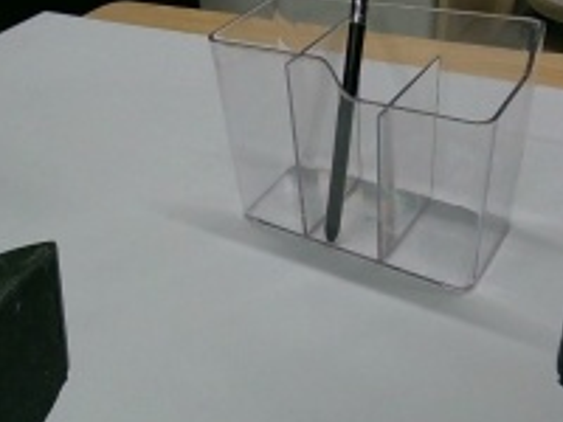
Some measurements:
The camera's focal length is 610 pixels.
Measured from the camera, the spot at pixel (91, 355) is 26 cm away.
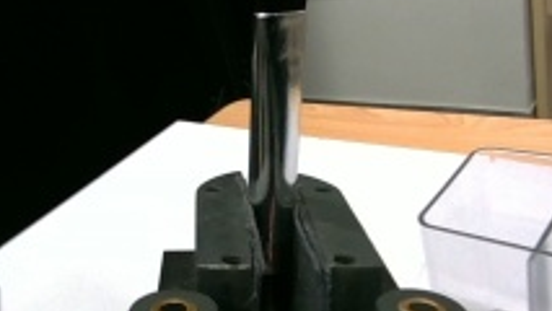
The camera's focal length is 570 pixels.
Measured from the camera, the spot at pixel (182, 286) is 8 cm away.
